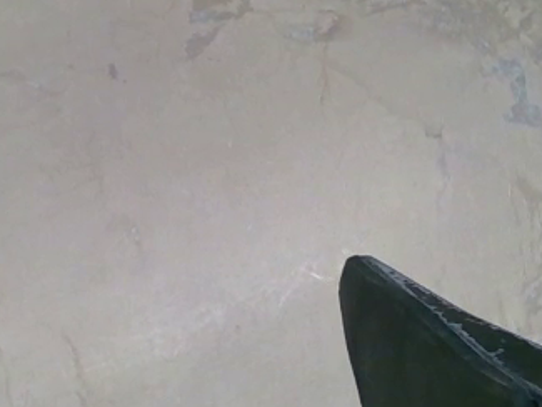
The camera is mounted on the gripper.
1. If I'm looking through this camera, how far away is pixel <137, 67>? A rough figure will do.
476 millimeters
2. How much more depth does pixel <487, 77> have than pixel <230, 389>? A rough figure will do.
119 millimeters
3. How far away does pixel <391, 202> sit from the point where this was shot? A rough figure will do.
503 millimeters
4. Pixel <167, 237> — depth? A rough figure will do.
450 millimeters
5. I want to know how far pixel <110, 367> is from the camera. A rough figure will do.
419 millimeters
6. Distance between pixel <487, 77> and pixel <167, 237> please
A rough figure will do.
273 millimeters
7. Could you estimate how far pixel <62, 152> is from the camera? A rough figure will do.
444 millimeters
